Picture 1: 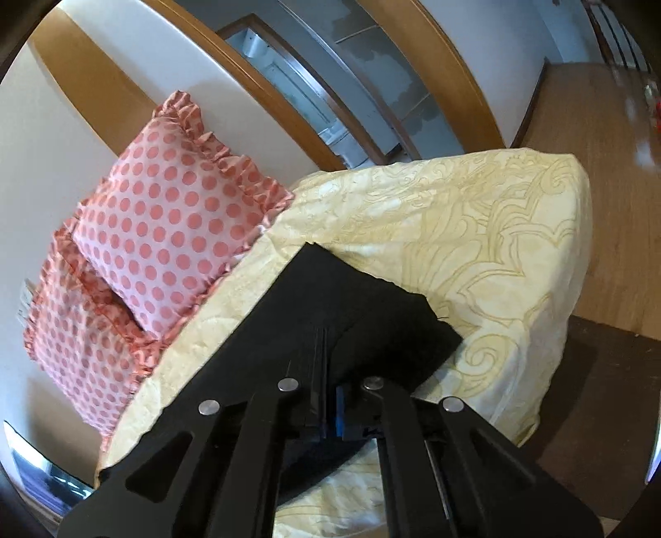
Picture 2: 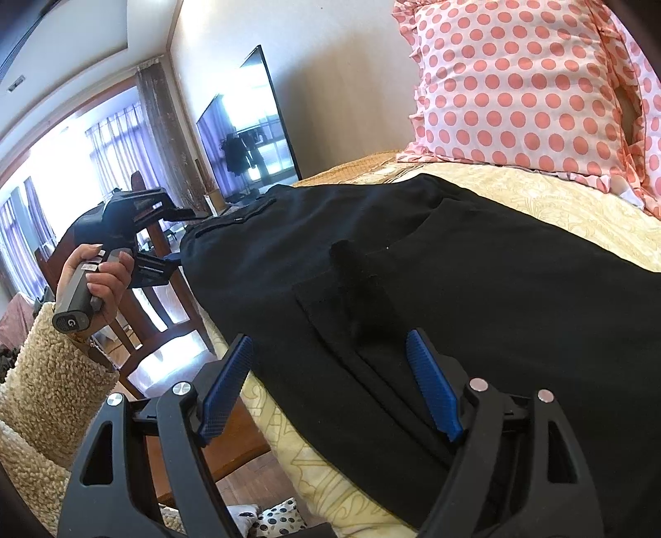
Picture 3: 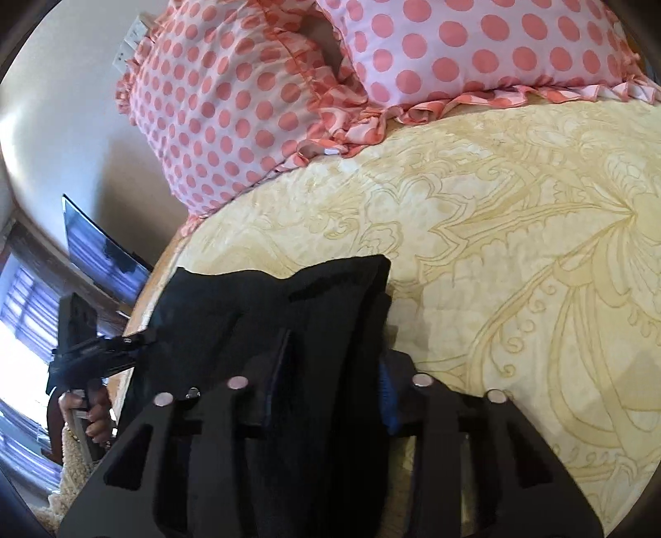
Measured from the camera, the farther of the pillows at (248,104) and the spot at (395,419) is the pillows at (248,104).
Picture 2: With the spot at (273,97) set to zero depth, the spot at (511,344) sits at -600 millimeters.
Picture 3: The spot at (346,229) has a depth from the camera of 195 millimeters.
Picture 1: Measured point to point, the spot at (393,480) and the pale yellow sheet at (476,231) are 147 millimeters apart.
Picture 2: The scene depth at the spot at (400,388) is 103 millimeters.
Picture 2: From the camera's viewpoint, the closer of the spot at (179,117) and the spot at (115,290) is the spot at (115,290).
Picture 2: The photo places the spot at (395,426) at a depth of 90 millimeters.
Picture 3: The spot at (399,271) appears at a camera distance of 146 millimeters.
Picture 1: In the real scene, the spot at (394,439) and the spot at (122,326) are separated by 694 millimeters, point to point.
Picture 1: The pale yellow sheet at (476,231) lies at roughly 143 millimeters from the camera.
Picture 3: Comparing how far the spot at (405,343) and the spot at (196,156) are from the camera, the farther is the spot at (196,156).
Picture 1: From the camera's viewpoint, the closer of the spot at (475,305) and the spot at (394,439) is the spot at (394,439).
